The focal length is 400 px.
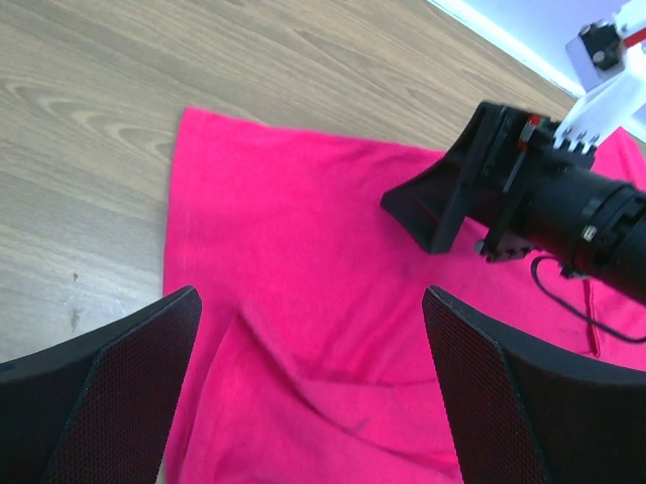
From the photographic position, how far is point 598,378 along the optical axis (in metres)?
0.062

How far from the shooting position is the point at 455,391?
114 millimetres

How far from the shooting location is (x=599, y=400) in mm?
54

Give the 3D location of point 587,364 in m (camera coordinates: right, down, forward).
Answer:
(0.051, 0.023, 0.075)

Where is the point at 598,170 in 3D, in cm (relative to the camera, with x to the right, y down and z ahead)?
(33.8, -9.4, 48.5)

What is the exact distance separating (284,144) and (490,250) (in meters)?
0.180

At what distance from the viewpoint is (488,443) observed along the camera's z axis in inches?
3.61

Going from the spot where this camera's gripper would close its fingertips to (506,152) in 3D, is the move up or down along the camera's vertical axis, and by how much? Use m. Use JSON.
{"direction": "up", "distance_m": 0.076}

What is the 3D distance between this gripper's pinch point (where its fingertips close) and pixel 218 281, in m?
0.144

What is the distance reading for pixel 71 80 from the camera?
275 mm

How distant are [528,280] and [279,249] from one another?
0.254 metres

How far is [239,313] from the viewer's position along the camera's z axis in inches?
10.79

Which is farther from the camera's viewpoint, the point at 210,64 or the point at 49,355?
the point at 210,64

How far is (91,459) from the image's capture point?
0.082m

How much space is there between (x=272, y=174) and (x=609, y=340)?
389 mm

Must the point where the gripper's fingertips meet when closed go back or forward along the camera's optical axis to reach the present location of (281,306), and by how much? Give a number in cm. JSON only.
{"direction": "forward", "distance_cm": 13.9}

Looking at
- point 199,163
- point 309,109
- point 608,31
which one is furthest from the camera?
point 309,109

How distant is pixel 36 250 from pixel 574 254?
0.325 metres

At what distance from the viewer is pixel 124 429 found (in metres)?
0.095

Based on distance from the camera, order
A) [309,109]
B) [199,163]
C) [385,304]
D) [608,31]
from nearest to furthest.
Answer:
[608,31]
[199,163]
[385,304]
[309,109]

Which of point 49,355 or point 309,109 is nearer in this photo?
point 49,355

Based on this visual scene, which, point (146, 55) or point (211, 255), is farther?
point (146, 55)

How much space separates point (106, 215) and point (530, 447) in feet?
0.885

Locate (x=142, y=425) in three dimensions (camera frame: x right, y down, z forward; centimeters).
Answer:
(-4.9, 4.7, 10.4)

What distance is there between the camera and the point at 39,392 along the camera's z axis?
0.067 metres

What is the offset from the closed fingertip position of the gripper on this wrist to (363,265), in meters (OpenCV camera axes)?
(0.038, -0.003, 0.174)

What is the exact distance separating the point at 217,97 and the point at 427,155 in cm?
20.0
